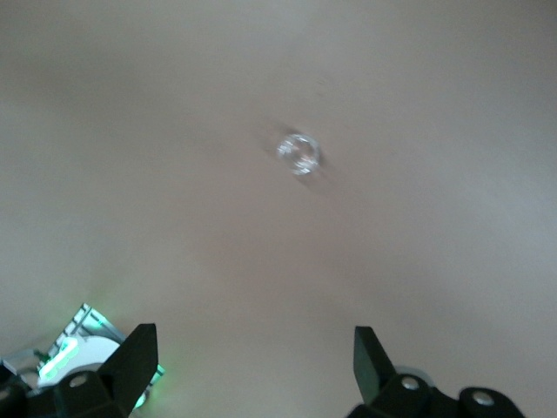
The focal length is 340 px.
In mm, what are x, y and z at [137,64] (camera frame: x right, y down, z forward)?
(-206, -211, 481)

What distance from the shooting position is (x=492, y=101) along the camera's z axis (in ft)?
1.348

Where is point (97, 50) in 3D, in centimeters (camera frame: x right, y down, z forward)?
(-26.7, -23.4, 48.7)

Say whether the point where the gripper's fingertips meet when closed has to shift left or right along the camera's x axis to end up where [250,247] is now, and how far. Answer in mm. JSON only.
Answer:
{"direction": "left", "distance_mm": 37}

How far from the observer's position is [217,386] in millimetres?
607

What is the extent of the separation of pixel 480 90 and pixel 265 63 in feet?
0.895

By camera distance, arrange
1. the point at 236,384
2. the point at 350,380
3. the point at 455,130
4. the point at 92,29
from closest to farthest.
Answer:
the point at 455,130, the point at 92,29, the point at 350,380, the point at 236,384

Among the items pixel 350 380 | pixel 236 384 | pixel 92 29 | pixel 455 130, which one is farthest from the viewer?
pixel 236 384

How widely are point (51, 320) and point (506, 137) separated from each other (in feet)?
2.675

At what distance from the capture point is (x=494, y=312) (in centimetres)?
47.7

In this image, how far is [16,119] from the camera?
542 millimetres

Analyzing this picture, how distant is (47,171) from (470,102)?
2.117ft

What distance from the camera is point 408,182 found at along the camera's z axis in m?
0.454

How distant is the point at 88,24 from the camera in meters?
0.480

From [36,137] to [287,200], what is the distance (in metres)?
0.424

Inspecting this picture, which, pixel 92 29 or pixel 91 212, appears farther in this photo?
pixel 91 212

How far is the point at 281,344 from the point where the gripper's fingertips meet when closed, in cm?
42.6

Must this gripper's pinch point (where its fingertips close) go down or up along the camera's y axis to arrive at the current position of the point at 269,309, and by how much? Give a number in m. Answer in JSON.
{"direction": "down", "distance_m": 0.101}

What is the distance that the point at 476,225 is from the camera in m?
0.452

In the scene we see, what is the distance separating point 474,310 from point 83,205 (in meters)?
0.633

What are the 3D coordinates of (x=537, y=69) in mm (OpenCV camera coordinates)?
(303, -167, 394)

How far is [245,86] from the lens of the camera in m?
0.461

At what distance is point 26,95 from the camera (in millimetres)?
528

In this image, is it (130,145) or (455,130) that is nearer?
(455,130)

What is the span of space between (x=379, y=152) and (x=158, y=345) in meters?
0.503

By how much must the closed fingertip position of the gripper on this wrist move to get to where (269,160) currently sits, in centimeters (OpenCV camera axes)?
(-0.6, -13.1, 31.8)
